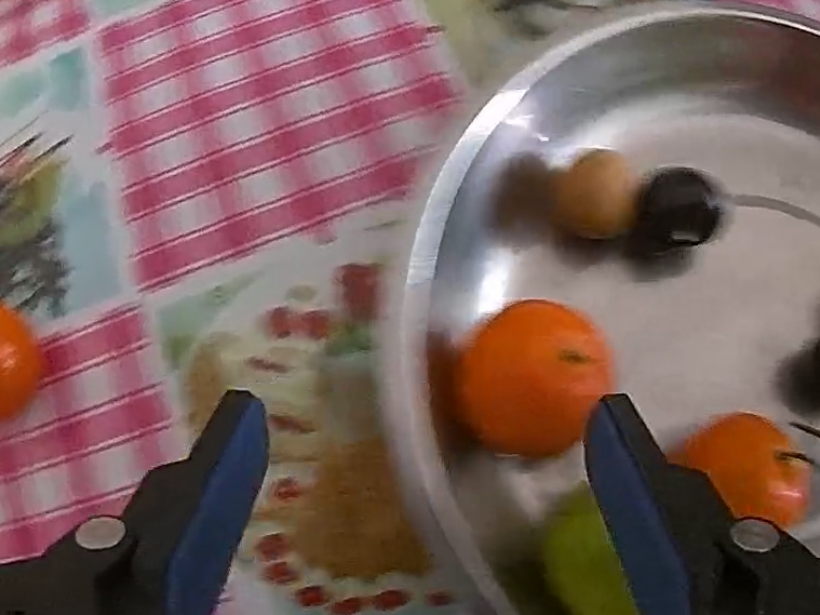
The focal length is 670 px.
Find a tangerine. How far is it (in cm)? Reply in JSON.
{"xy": [531, 376], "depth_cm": 15.0}
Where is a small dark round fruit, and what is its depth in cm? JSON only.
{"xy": [681, 205], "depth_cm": 18.3}
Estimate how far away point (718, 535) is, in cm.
7.5
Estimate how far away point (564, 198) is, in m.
0.194
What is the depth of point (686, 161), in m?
0.212
